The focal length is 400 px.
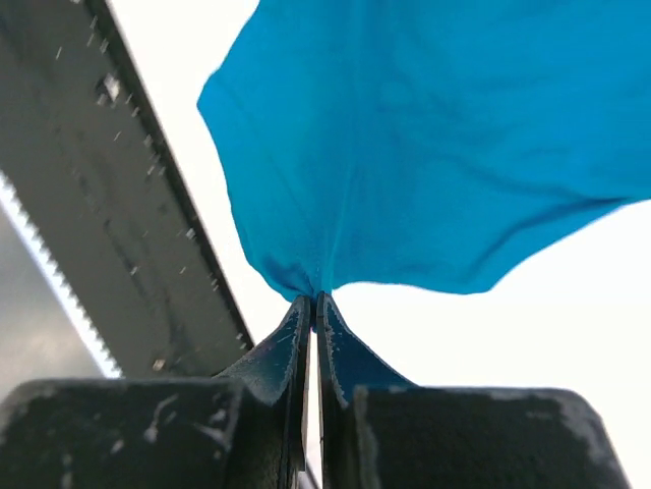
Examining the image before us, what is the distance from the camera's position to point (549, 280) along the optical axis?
1.182 feet

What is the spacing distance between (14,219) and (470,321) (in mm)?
395

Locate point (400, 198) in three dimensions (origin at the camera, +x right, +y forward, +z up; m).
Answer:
(0.059, 0.316, 0.039)

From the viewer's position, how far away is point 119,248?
1.066ft

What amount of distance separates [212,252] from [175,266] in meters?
0.033

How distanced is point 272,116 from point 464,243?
0.181 m

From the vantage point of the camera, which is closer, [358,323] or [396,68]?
[396,68]

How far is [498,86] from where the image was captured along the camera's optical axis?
0.286 metres

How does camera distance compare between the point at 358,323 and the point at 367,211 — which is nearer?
the point at 367,211

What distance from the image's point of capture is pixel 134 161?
30.8 centimetres

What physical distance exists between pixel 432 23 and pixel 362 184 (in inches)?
4.77

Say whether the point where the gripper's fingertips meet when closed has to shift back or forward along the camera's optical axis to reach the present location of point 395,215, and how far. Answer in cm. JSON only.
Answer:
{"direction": "forward", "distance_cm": 17.1}

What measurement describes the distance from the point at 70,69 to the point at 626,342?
536 mm

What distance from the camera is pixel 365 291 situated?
35.4 cm

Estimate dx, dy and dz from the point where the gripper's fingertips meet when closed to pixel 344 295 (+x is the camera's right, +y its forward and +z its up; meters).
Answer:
(0.020, 0.205, -0.022)

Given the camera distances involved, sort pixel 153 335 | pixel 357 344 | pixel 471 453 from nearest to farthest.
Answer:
pixel 471 453
pixel 357 344
pixel 153 335

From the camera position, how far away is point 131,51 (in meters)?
0.289

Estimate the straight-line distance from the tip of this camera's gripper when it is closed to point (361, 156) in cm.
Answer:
18.4

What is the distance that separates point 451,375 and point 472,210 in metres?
0.167

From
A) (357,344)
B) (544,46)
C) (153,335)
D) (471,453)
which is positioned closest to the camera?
(471,453)

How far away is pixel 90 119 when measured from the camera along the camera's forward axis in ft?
0.974

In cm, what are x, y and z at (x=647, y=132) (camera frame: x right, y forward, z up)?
(23.4, 28.6, 8.3)

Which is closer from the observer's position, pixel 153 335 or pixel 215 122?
pixel 215 122

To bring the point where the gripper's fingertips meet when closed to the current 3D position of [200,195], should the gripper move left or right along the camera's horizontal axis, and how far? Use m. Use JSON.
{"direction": "left", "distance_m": 0.097}

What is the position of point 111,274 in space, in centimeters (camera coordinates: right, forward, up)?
(-17.8, 32.9, -2.2)

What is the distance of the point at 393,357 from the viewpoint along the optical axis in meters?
0.374

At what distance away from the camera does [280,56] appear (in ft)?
0.930
